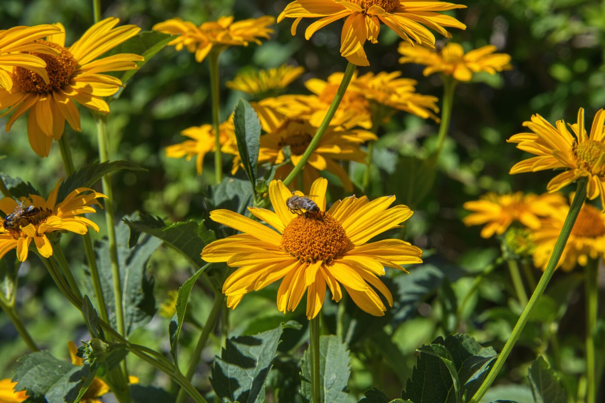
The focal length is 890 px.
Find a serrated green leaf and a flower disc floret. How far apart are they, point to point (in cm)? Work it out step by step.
Serrated green leaf: at (181, 311), depth ≈ 28.9 cm
Flower disc floret: at (314, 238), depth ≈ 29.0 cm
Offset across the image ≈ 4.9 cm
Depth offset = 29.0 - 28.9 = 0.1 cm
Total distance = sqrt(offset across the image^2 + depth offset^2) = sqrt(4.9^2 + 0.1^2) = 4.9 cm
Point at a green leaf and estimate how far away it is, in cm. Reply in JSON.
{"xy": [129, 277], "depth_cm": 36.6}
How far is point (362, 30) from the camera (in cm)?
30.4
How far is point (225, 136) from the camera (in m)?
0.380
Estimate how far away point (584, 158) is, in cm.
29.1
